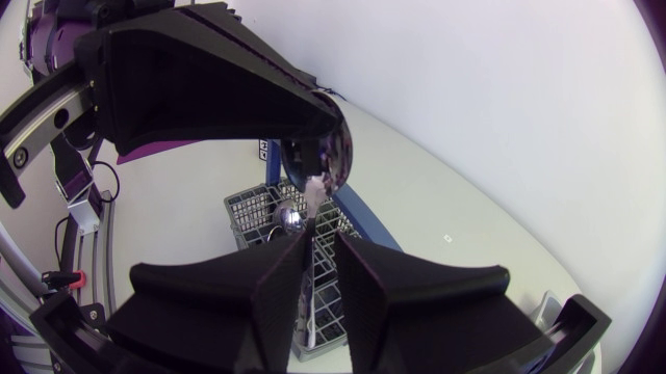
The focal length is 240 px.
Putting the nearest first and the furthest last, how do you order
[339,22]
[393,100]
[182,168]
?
[182,168] → [393,100] → [339,22]

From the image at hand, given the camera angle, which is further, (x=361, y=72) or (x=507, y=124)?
(x=361, y=72)

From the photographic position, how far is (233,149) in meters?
0.597

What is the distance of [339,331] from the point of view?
182mm

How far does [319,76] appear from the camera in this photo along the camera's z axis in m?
1.097

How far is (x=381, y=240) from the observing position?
0.503ft

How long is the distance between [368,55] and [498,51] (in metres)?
0.497

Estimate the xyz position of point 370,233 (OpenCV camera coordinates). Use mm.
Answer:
(33, 40, 157)

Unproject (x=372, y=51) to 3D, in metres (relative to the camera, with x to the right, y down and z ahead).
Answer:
(0.183, -0.468, 0.795)

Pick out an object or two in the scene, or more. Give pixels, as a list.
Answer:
- shiny metal spoon (331, 156)

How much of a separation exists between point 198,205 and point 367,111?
2.358 ft

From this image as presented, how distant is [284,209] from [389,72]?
0.709 meters

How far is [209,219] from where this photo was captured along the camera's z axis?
1.326ft

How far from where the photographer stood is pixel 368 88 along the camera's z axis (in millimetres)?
870

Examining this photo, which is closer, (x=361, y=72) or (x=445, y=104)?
(x=445, y=104)

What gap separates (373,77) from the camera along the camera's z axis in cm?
83.4

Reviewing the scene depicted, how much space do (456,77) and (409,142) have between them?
270 mm

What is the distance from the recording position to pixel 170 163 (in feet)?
1.689
